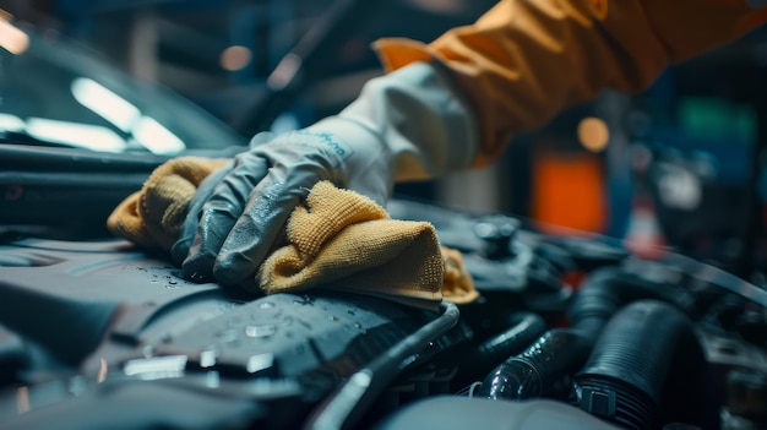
Question: Estimate the distance from the camera to the rubber hose at (537, 366). Roughly is fine. Use a full sentence.
Answer: In this image, the depth of the rubber hose at (537, 366) is roughly 26 inches.

Question: How far does the camera sit from the yellow microfiber cloth at (314, 241)? Roughly is fine. Use a full sentence.
Answer: The yellow microfiber cloth at (314, 241) sits 24 inches from the camera.

